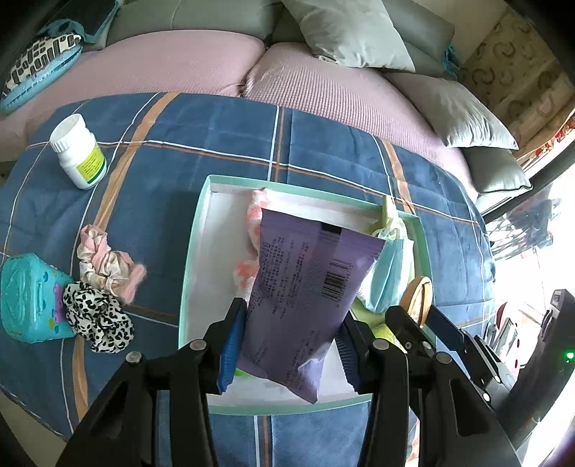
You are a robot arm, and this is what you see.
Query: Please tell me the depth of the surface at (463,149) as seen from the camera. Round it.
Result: 53 centimeters
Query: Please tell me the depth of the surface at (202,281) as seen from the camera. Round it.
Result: 21 centimeters
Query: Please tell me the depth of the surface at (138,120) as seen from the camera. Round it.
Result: 25 centimeters
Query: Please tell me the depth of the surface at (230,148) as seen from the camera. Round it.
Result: 27 centimeters
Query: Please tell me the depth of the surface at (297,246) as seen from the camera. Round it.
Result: 8 centimeters
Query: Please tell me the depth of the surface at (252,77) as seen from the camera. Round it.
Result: 40 centimeters
